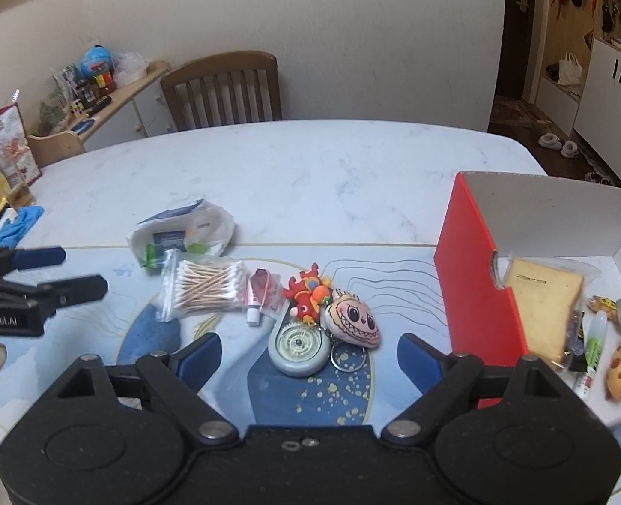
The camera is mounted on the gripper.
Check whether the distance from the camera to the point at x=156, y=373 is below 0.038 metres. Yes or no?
No.
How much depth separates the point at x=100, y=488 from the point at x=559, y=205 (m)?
0.212
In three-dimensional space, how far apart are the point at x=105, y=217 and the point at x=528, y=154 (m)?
0.710
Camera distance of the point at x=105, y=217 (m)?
0.428
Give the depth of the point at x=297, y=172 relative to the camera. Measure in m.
0.437
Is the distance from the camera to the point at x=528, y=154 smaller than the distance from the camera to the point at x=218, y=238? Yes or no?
No.
